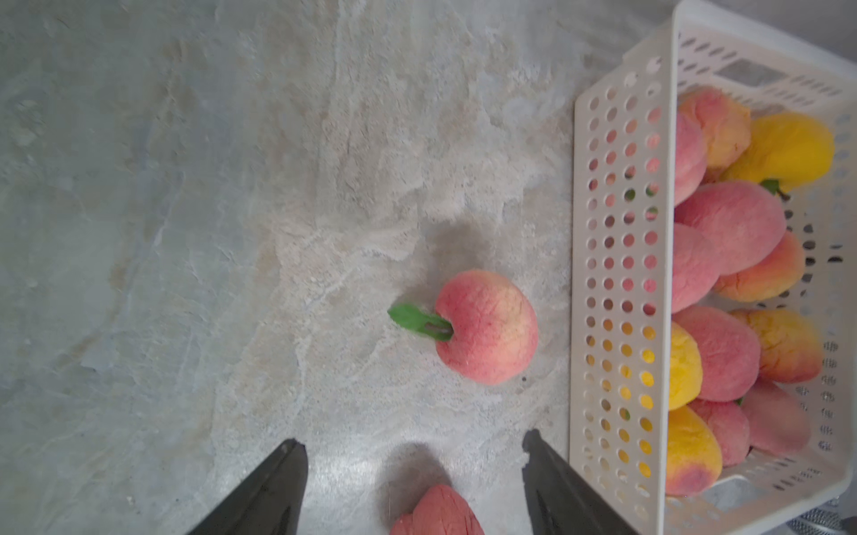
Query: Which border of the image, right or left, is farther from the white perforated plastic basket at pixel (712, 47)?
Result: left
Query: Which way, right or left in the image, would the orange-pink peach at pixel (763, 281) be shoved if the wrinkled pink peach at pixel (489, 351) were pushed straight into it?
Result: right
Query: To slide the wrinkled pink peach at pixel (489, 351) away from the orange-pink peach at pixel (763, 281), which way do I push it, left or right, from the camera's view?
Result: left
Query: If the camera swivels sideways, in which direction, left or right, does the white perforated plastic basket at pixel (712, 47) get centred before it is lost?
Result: right
